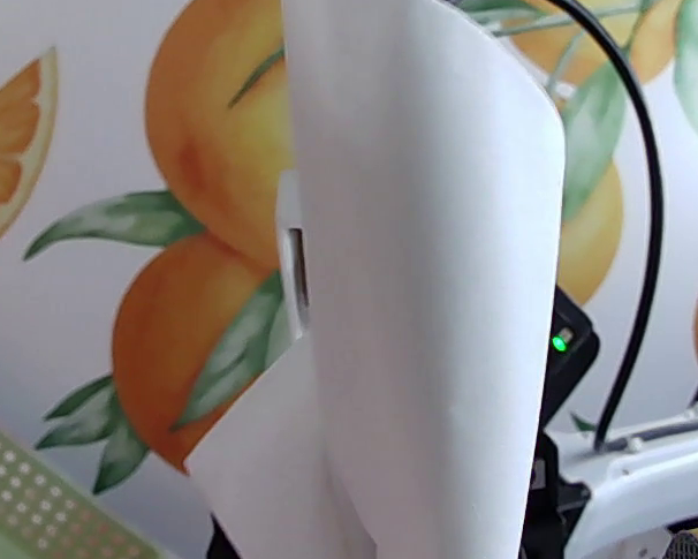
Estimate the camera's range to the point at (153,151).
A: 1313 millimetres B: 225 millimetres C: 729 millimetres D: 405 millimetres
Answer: C
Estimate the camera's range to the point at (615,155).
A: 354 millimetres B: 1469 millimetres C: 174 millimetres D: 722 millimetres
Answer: D
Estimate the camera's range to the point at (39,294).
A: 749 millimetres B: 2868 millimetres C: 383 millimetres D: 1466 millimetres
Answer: A
